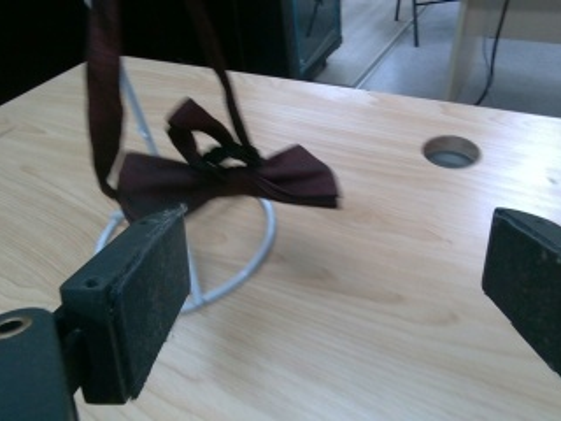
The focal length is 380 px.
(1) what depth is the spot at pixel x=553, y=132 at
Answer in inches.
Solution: Approximately 12.7in
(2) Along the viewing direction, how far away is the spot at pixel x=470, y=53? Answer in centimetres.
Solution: Approximately 147.4cm
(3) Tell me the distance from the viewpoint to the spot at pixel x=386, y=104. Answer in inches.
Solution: Approximately 15.6in
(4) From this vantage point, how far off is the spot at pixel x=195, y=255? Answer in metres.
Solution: Approximately 0.283m
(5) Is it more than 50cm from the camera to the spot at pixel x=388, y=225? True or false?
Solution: False
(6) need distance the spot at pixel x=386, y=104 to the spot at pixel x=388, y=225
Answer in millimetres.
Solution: Approximately 177mm
